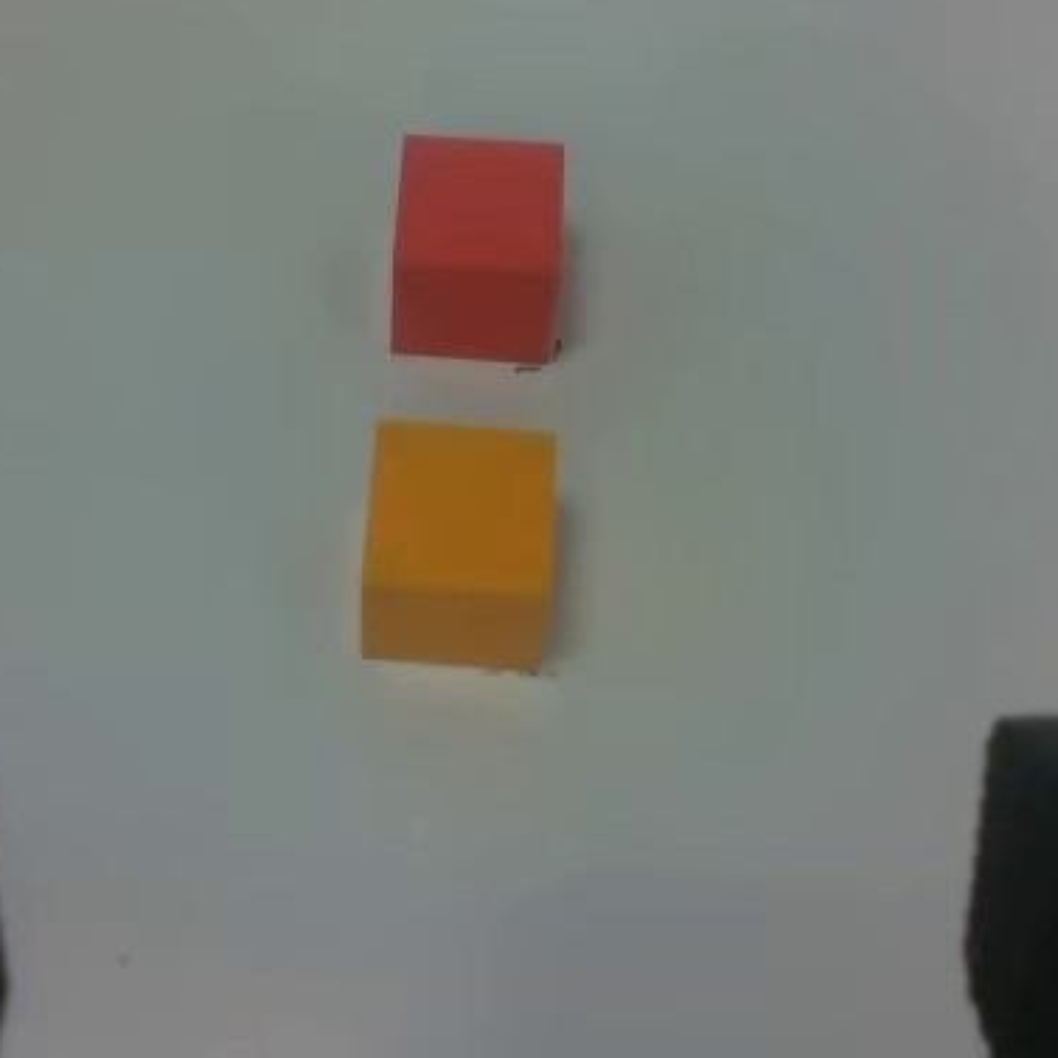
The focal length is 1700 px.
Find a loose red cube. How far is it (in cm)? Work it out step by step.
Position in the image: (484, 242)
Edges: (474, 361), (484, 140)
Span in the image = sqrt((484 - 474)**2 + (361 - 140)**2) = 221 px
True span ~ 5.6 cm
Distance from the camera = focal length * true span / span in the image = 1700 * 5.6 / 221 = 43.1 cm
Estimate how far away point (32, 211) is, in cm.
46.4
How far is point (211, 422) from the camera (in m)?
0.428
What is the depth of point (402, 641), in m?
0.383
